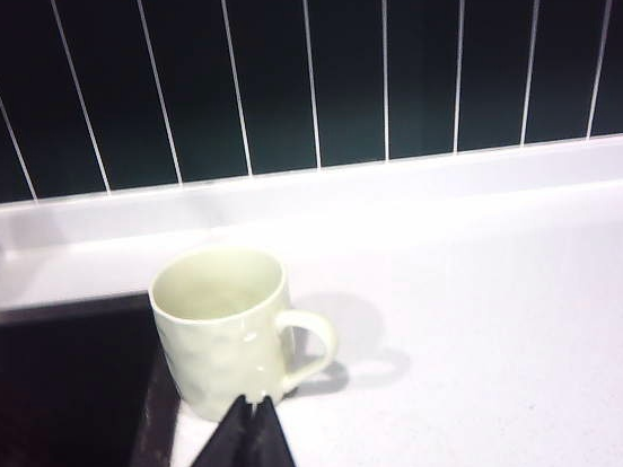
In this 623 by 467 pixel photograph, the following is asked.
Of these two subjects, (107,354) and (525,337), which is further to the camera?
(107,354)

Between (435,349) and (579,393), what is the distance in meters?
0.098

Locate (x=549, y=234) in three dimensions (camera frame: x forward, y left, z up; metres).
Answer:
(0.524, -0.240, 0.000)

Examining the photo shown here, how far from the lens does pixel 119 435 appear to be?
1.721 feet

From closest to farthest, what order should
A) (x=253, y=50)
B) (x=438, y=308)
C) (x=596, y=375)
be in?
(x=596, y=375) → (x=438, y=308) → (x=253, y=50)

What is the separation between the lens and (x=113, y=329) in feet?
1.525

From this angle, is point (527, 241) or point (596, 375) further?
point (527, 241)

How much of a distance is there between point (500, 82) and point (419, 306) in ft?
0.899

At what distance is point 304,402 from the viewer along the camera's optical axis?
0.360 meters

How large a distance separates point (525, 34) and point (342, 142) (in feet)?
0.712

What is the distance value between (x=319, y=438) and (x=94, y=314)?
24.1 centimetres

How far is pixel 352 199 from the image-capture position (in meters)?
0.581

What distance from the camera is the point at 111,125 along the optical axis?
52.6 centimetres

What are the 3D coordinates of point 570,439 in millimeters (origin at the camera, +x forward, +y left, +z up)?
(319, -158, -125)

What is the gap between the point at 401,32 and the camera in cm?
51.3

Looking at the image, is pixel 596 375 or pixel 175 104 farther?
pixel 175 104

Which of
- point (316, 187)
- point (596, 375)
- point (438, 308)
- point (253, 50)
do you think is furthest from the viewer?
point (316, 187)

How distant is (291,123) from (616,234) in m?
0.347

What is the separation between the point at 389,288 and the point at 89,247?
336 mm

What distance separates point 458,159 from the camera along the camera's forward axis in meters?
0.574

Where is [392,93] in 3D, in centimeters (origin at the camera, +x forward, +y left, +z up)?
(54.3, -8.6, 15.0)

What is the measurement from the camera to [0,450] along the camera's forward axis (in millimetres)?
515

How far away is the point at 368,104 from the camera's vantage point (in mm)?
546
